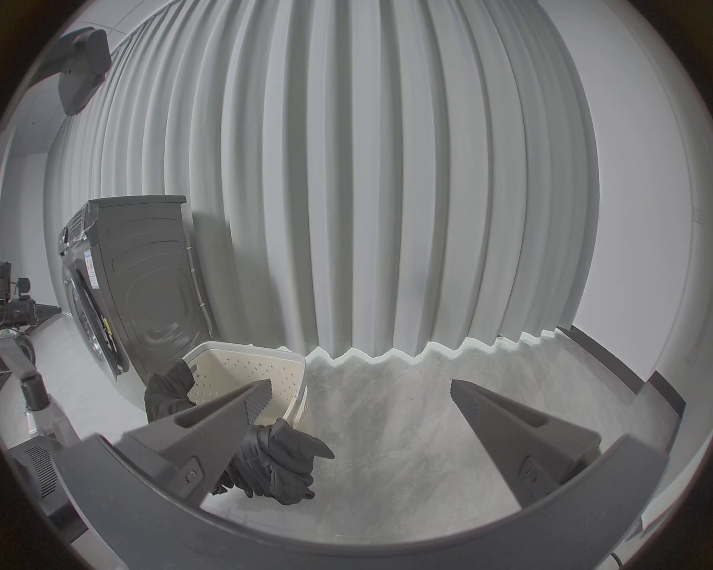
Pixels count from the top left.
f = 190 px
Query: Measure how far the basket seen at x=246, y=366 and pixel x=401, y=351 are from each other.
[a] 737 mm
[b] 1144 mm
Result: [a] 737 mm
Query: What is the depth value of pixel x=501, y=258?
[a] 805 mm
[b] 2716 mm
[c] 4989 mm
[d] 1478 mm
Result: [a] 805 mm
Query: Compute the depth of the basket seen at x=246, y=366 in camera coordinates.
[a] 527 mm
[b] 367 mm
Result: [a] 527 mm
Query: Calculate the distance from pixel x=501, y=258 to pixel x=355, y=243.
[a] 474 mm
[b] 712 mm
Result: [b] 712 mm
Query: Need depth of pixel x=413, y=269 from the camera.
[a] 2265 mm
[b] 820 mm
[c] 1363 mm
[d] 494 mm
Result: [b] 820 mm
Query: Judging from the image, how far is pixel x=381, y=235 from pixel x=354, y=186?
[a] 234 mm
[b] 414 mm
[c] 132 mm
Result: [a] 234 mm
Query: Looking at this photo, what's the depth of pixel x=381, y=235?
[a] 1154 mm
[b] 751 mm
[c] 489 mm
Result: [b] 751 mm
